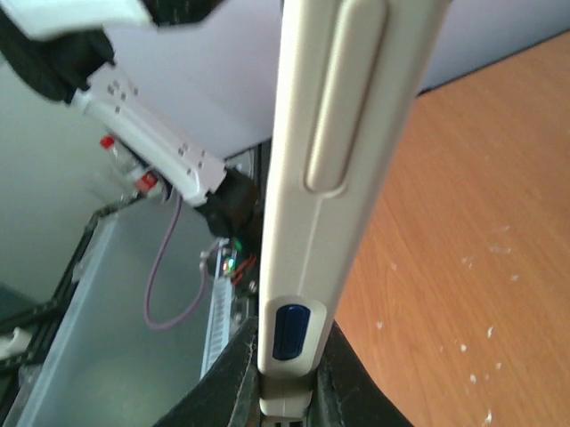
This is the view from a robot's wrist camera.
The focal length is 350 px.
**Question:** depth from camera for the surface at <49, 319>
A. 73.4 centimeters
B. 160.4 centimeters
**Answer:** A

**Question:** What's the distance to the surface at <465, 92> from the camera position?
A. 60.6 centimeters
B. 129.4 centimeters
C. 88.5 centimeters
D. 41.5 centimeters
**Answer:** A

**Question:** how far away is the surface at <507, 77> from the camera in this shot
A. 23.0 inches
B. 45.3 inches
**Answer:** A

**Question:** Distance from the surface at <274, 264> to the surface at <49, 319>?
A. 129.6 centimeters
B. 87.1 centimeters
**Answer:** B

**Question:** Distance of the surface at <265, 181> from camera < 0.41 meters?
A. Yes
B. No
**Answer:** B

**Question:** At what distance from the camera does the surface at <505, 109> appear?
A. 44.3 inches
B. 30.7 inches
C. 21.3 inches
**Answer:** C

